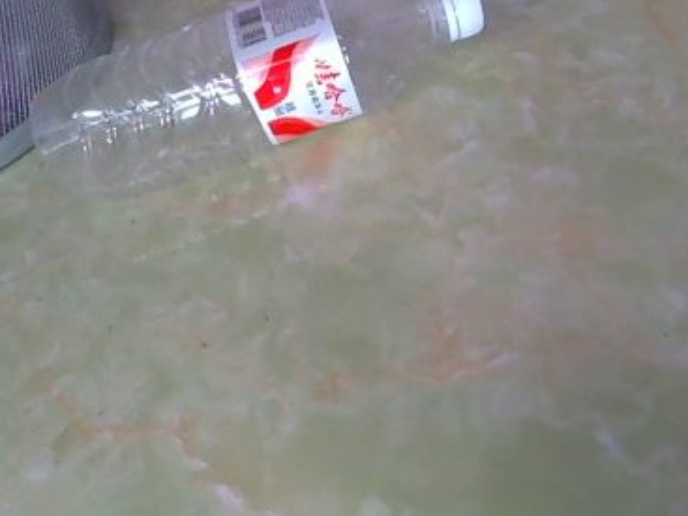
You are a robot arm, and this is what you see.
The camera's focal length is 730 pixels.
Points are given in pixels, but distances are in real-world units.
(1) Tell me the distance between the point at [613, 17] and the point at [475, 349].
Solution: Just about 20.1 cm.
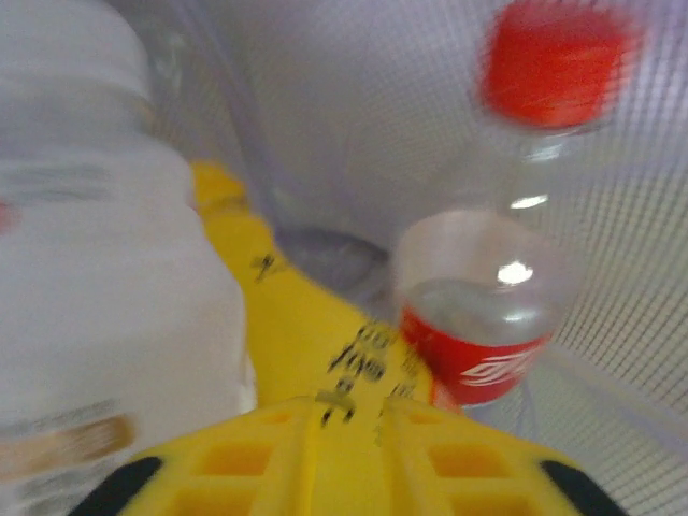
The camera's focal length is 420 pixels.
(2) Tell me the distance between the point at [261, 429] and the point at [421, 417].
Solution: Just about 3.0 cm.
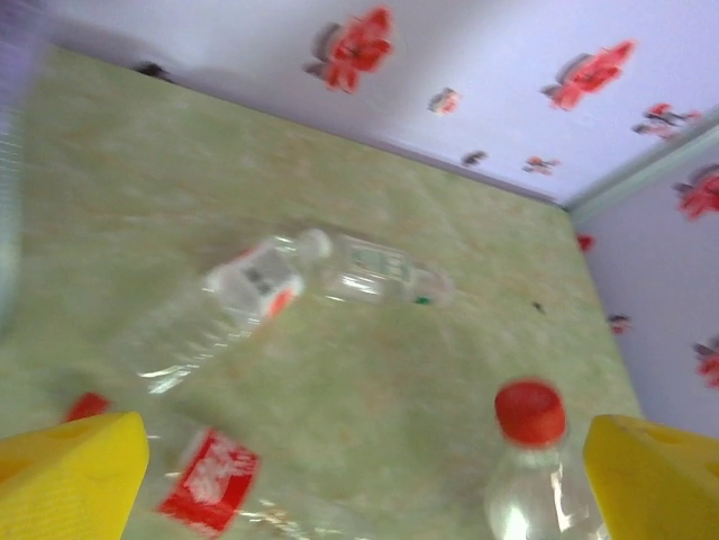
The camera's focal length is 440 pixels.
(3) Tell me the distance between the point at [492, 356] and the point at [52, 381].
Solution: Just about 47.9 cm.
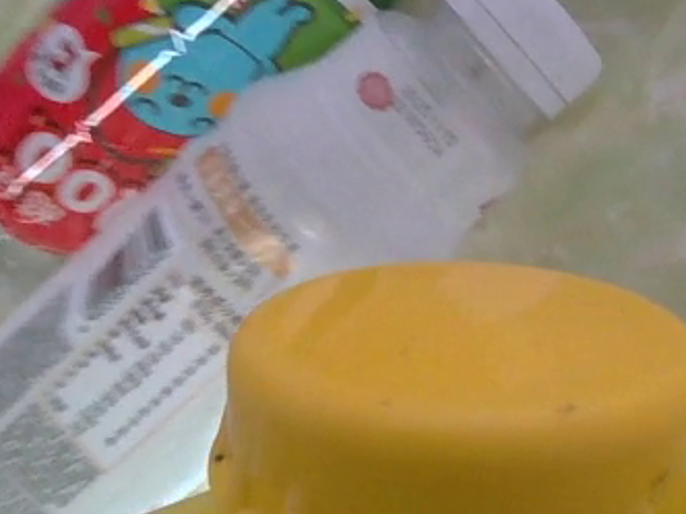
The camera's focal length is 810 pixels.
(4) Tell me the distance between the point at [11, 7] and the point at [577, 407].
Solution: Just about 29.7 cm.
